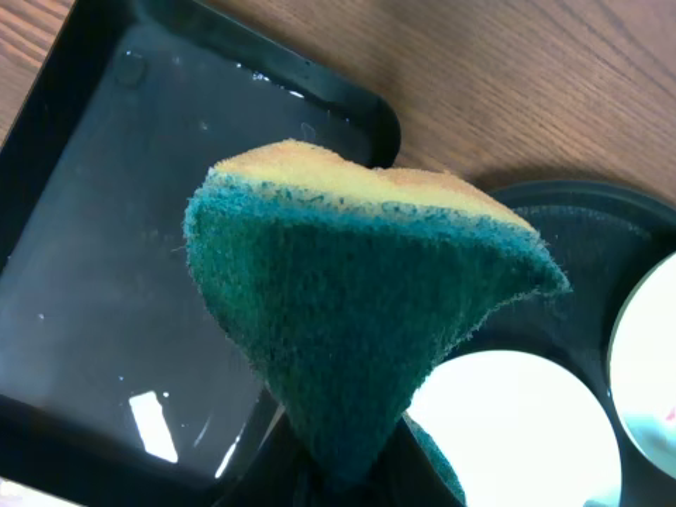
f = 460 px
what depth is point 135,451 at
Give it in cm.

approximately 28.1 centimeters

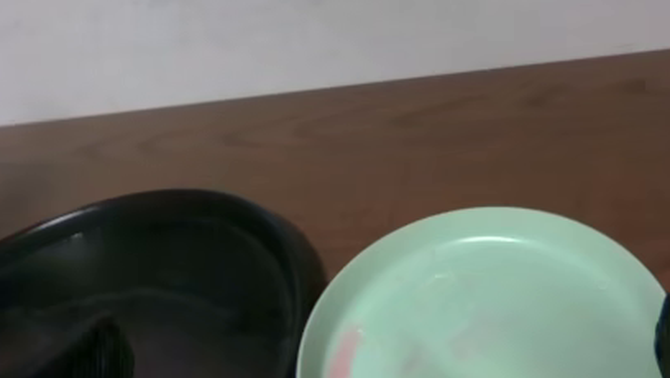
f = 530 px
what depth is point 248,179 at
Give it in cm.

approximately 50.8 centimeters

